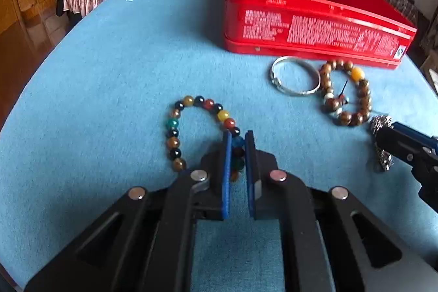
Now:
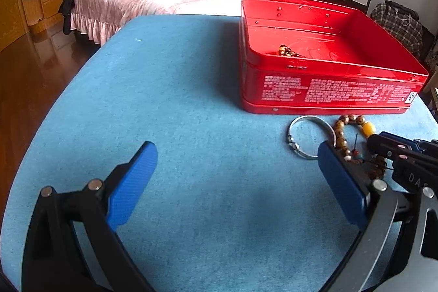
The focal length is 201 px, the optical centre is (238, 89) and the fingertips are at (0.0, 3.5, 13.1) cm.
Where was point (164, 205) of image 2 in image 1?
[137, 135]
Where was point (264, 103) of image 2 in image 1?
[246, 41]
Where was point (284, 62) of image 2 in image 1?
out of view
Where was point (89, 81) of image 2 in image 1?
[78, 37]
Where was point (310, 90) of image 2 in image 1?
[292, 28]
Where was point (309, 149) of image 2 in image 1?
[292, 86]
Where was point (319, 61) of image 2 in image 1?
out of view
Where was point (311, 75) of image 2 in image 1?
[292, 11]
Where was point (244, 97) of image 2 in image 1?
[226, 36]
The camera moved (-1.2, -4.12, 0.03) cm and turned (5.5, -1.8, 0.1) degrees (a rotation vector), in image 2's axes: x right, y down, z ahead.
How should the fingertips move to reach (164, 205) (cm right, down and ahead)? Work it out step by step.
Match in image 1: (137, 135)
Lens distortion: too large to triangulate
Depth by eye ≈ 12.3 cm
Right of the camera ≈ -5.4 cm
Down from the camera ≈ 8.5 cm
Offset = (right, down, depth) - fingertips = (-5.4, 8.5, 12.3) - (0.0, 3.5, 13.1) = (-5.4, 5.0, -0.8) cm
Would the fingertips close on that exact spot? no
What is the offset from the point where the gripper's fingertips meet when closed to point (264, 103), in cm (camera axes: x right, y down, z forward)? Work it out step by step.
Match in image 1: (246, 41)
Lens distortion: small
Without the rotation = (246, 41) rotated by (-5.5, 1.8, -0.1) degrees = (252, 61)
Shift in y = 61 - 103 = -42 px
Pixels from centre = 61 - 89 = -28 px
Depth = (focal length · move down - pixels from centre · move ahead) / shift = (201 · (-4.12) - (-28) · 0.03) / (-42) = (-828.12 - (-0.84)) / (-42) = -827.28 / (-42) = 19.7 cm
Right of the camera = (x - centre x) · depth / focal length = (264 - 238) · 19.7 / 201 = 2.5 cm
Down from the camera = (y - centre y) · depth / focal length = (103 - 89) · 19.7 / 201 = 1.4 cm
Offset = (right, down, depth) - fingertips = (2.5, 1.4, 19.7) - (0.0, 3.5, 13.1) = (2.5, -2.1, 6.6) cm
Would the fingertips close on that exact spot? no
